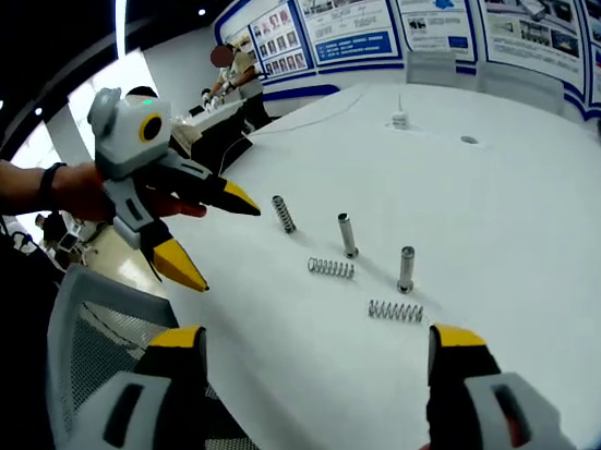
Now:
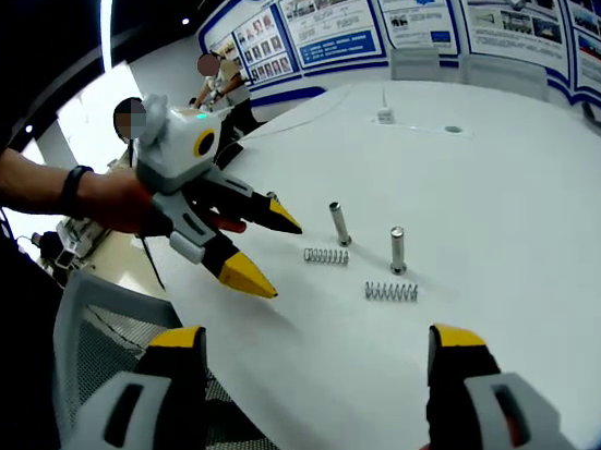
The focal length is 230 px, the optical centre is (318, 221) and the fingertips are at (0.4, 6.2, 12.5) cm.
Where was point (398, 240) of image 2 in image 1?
[408, 260]
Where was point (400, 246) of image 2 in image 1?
[410, 265]
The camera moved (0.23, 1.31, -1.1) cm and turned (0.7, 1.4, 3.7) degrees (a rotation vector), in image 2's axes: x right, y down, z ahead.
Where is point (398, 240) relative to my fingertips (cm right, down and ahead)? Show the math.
Same point in image 1: (408, 260)
Lens distortion: too large to triangulate
Estimated depth ~ 19.3 cm
Right of the camera ~ 7.0 cm
Down from the camera ~ 1.6 cm
From the fingertips = (right, down, depth) - fingertips = (7.0, 1.6, 19.3) - (0.4, 6.2, 12.5) = (6.6, -4.6, 6.8) cm
Between the fingers? no
